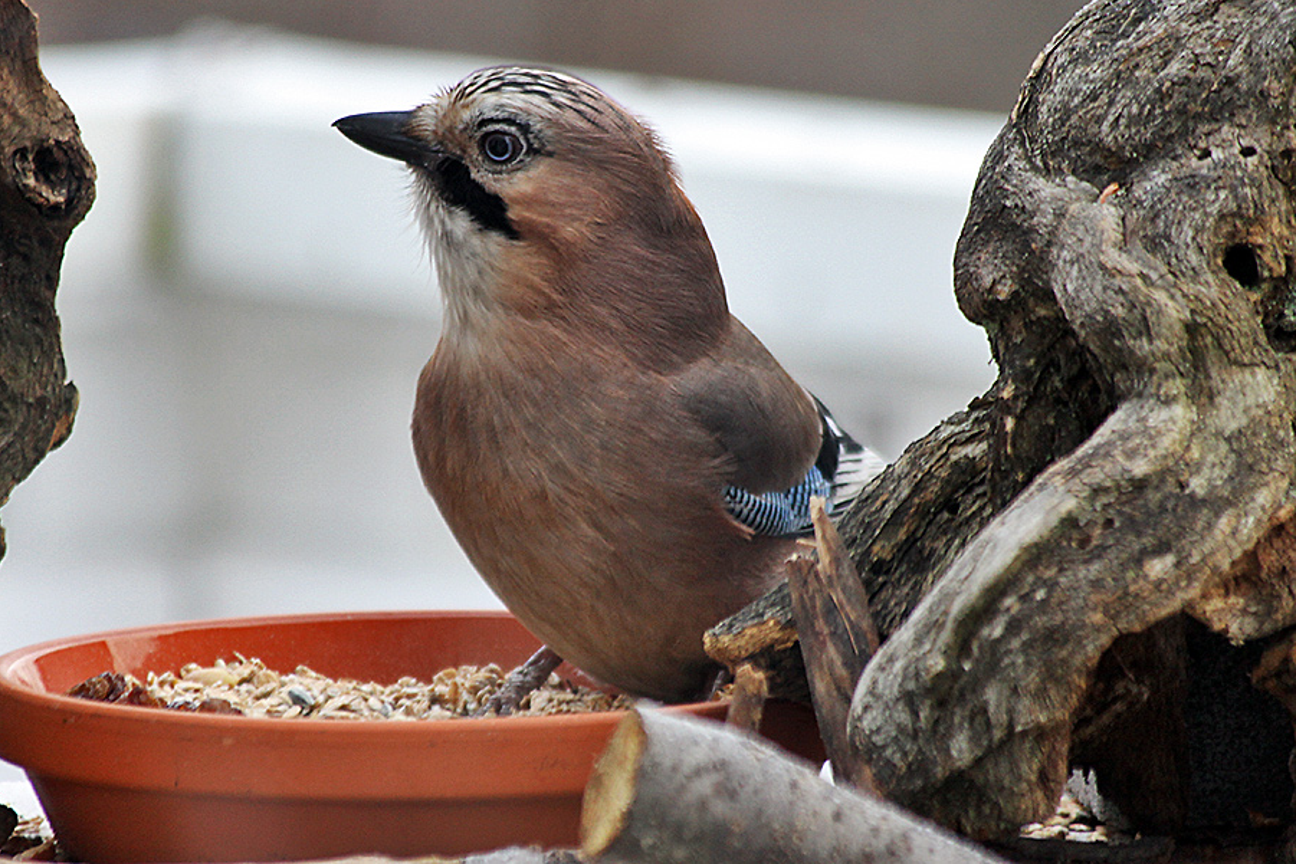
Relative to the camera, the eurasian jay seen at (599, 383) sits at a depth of 69.3 cm.
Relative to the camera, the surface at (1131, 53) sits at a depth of 61.0 cm.
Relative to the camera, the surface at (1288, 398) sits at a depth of 57.5 cm.
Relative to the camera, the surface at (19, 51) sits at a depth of 66.1 cm.
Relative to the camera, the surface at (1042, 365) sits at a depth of 61.2 cm.
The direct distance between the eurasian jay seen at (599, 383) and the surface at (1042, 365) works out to 13.2 cm.
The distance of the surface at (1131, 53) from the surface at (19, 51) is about 27.7 cm.
